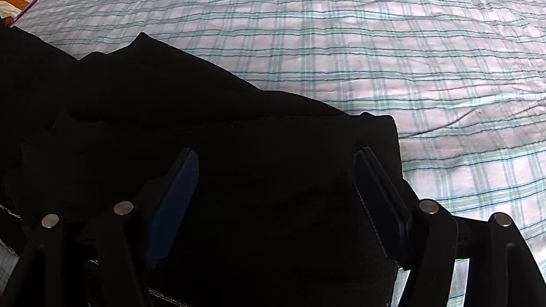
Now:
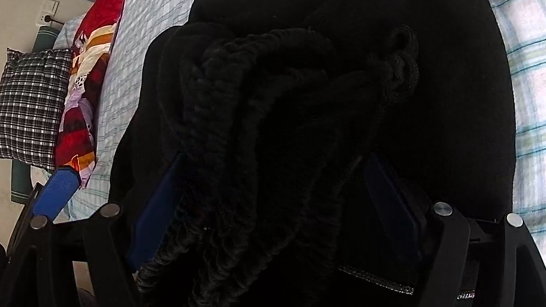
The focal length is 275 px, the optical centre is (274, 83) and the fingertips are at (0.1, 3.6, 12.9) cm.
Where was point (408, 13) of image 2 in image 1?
[350, 159]
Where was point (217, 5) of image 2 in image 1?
[149, 53]
